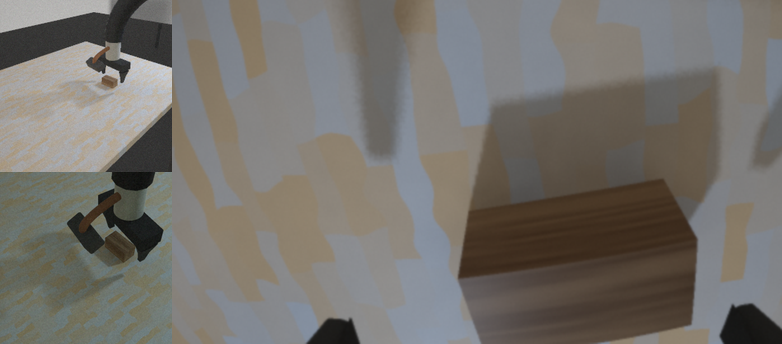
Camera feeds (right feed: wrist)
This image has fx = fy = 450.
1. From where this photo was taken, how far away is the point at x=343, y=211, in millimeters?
137
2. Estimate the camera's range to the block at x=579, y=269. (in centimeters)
10
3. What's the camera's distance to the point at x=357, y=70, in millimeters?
116
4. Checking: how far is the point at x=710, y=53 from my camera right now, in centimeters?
11
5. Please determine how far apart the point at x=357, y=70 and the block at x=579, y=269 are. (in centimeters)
8
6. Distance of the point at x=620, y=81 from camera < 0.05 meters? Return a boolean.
false
